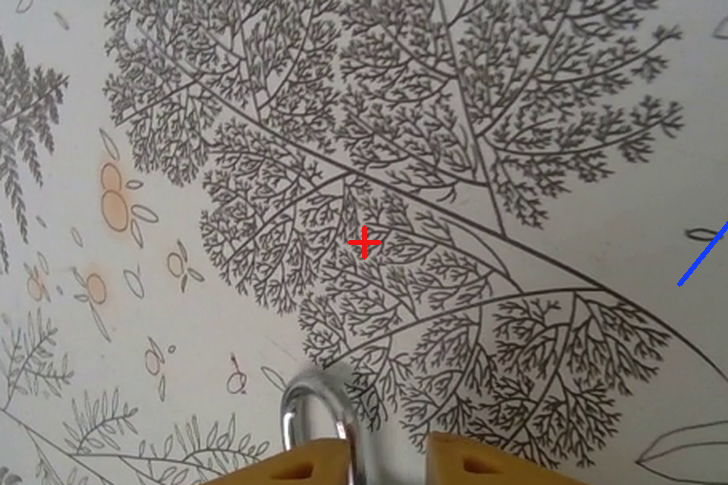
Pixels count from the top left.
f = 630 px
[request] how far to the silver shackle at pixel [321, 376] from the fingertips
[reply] roughly 3.0cm
